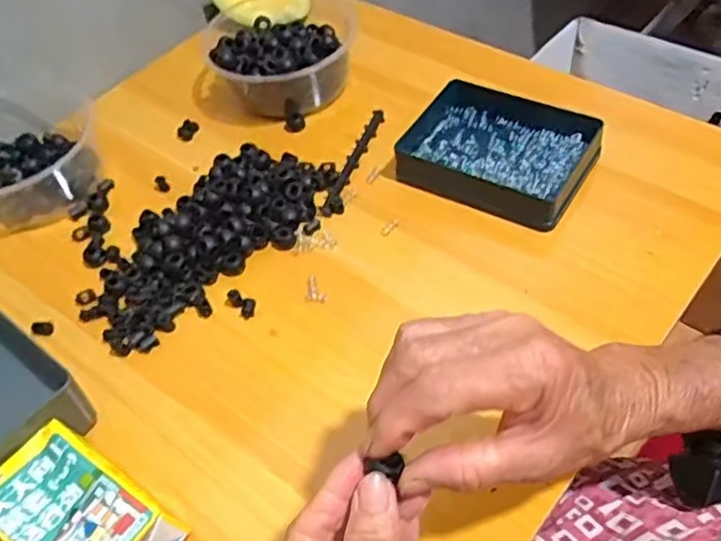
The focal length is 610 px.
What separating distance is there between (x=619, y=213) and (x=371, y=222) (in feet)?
0.666

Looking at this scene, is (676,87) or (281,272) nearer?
(281,272)

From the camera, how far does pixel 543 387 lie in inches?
9.21

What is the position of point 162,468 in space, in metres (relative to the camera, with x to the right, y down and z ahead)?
(-0.128, 0.132, 0.401)

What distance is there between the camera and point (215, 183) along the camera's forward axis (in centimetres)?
55.5

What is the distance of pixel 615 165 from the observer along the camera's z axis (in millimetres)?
515

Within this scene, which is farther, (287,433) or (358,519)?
(287,433)

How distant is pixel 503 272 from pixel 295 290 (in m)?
0.160

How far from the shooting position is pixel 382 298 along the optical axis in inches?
18.28

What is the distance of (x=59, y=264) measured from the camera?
54.0cm

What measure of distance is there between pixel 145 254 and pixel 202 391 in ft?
0.447

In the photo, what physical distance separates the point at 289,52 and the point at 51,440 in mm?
385

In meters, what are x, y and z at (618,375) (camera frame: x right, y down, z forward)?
(0.120, 0.049, 0.268)

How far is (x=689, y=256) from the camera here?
44.1 centimetres

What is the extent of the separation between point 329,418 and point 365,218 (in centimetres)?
18.6

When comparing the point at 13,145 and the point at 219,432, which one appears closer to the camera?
the point at 219,432

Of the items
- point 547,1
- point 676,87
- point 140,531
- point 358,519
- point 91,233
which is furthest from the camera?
point 547,1

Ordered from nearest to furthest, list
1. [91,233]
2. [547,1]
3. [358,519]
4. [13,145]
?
1. [358,519]
2. [91,233]
3. [13,145]
4. [547,1]

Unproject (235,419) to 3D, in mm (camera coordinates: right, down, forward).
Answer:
(-84, 104, 418)

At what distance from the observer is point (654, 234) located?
46.1 centimetres

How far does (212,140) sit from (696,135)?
1.441 ft

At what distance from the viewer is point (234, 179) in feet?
1.812

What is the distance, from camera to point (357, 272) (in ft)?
1.582
